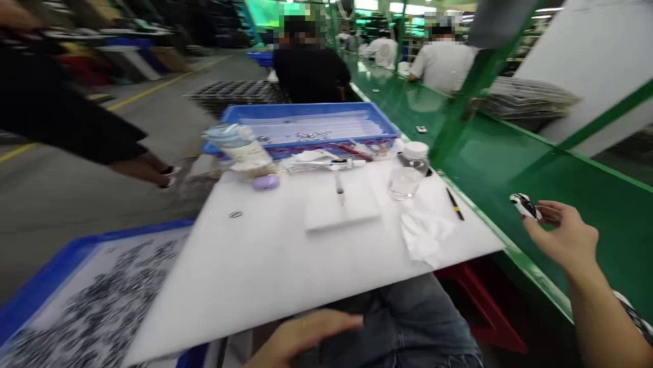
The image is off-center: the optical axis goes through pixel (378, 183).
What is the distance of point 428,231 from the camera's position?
331 millimetres

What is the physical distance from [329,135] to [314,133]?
6.5cm

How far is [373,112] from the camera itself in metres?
0.711

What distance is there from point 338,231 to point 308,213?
8.0 centimetres

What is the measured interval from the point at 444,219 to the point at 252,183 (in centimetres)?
48.8

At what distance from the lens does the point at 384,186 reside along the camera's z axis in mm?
409

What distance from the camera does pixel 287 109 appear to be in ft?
2.229

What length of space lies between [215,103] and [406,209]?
1.408 metres

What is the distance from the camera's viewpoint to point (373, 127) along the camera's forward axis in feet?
2.262

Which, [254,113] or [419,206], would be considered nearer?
[419,206]

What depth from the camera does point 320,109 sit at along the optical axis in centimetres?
70.7

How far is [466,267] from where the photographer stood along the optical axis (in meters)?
0.545

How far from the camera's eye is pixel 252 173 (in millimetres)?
390

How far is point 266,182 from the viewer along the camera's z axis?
0.408m

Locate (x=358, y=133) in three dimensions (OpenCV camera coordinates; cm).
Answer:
(-8.0, -26.0, 63.8)

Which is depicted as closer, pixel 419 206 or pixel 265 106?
pixel 419 206

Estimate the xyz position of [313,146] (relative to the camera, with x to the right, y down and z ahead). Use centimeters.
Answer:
(-19.8, -14.7, 48.6)

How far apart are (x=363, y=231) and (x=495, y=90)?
106.3cm

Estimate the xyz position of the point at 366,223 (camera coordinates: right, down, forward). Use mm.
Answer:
(-26, 104, 318)

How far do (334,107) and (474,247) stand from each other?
2.747ft

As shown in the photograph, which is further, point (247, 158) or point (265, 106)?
point (265, 106)
